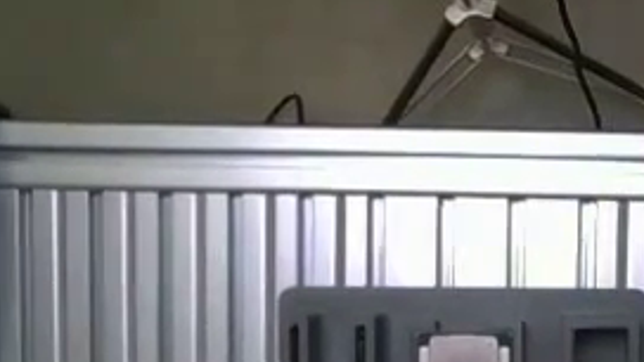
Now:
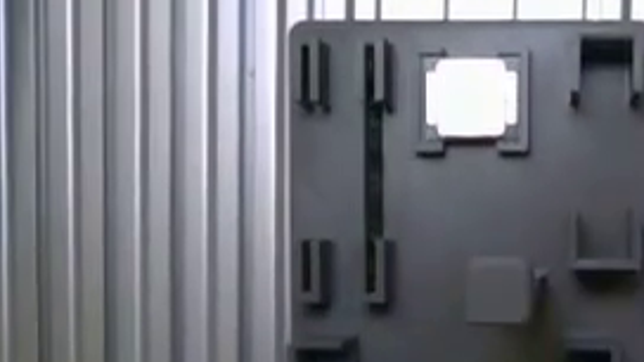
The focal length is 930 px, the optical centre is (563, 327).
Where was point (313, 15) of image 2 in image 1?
[303, 280]
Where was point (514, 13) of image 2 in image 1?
[508, 280]
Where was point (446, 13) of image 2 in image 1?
[438, 279]
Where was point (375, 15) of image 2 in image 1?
[366, 281]
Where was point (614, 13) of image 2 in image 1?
[609, 280]
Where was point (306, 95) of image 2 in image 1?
out of view
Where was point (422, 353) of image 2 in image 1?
out of view
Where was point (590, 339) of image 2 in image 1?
out of view
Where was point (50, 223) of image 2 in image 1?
out of view
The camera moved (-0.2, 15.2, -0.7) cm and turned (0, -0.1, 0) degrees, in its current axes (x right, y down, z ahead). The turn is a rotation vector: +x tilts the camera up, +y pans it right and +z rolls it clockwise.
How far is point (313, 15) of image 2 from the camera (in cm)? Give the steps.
Same point in image 1: (303, 280)
Lens distortion: small
With the camera's turn undone = (303, 280) rotated by (0, 0.1, 0) degrees = (305, 280)
Disparity in y = 280 - 15 = 265 px
Pixels from centre = 280 - 327 = -47 px
Depth = (focal length * move down - pixels from centre * move ahead) / disparity = (930 * 15.2 - (-47) * (-0.7)) / 265 = (14136 - 32.9) / 265 = 14103.1 / 265 = 53.2 cm
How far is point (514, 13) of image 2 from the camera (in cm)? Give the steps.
Same point in image 1: (508, 280)
Lens distortion: small
With the camera's turn undone = (508, 280) rotated by (0, 0.1, 0) degrees = (510, 280)
Disparity in y = 280 - 13 = 267 px
Pixels from centre = 280 - 327 = -47 px
Depth = (focal length * move down - pixels from centre * move ahead) / disparity = (930 * 15.2 - (-47) * (-0.7)) / 267 = (14136 - 32.9) / 267 = 14103.1 / 267 = 52.8 cm
